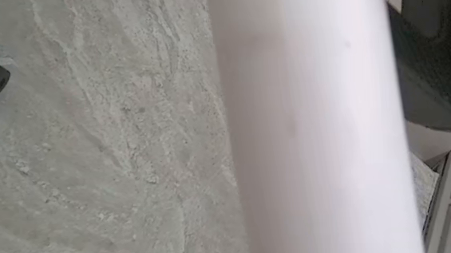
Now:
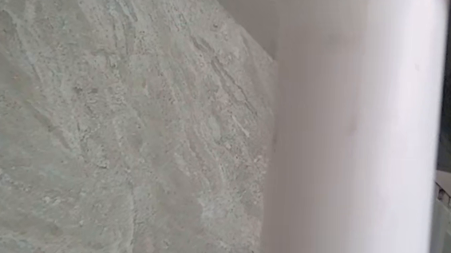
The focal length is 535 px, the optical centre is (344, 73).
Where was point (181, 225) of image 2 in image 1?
[231, 235]
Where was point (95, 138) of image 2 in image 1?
[144, 155]
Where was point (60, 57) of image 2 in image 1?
[108, 80]
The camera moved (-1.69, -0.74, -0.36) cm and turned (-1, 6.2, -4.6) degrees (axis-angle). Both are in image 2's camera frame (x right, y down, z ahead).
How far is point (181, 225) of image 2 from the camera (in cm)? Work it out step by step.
Same point in image 1: (231, 235)
Lens distortion: small, but non-square pixels can throw off triangulation
Depth by eye ≈ 41.0 cm
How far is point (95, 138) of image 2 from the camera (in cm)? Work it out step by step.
Same point in image 1: (144, 155)
Lens distortion: small, but non-square pixels can throw off triangulation
Depth by eye ≈ 40.0 cm
